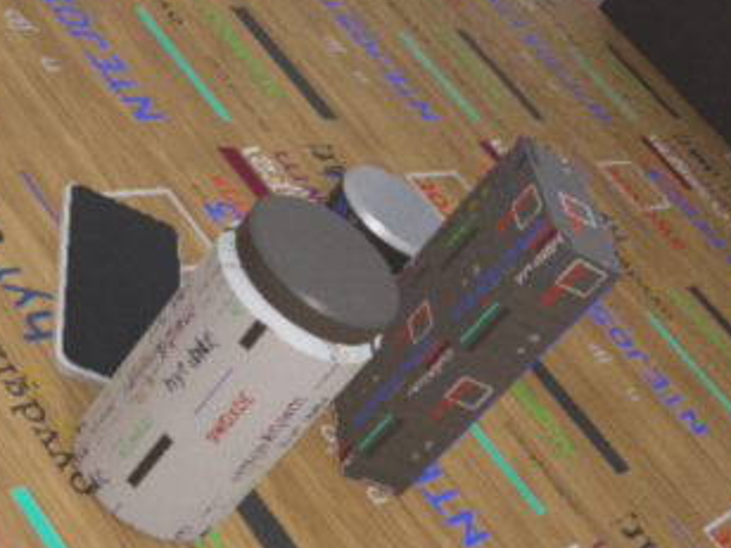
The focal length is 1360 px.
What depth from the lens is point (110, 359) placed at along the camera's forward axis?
0.660m

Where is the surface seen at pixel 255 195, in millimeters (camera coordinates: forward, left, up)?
(875, 71, 50)

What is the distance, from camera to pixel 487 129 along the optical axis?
1199mm

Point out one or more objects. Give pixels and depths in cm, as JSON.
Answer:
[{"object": "can", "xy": [385, 212], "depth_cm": 88.8}, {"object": "phone", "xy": [107, 283], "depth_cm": 70.2}, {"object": "jar", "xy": [236, 368], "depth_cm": 54.3}, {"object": "box", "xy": [475, 314], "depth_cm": 67.2}]

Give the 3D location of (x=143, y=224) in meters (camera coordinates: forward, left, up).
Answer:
(0.760, 0.124, 0.028)

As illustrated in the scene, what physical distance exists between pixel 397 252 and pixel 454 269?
171mm

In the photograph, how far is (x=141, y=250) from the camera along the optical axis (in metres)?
0.741

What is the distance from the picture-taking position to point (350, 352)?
549 mm

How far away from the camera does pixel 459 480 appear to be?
2.577 feet

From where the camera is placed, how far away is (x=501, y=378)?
2.258 feet

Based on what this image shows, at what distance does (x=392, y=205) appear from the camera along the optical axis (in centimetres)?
90.1

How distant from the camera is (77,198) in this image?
739 millimetres

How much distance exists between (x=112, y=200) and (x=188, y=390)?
23.2 centimetres
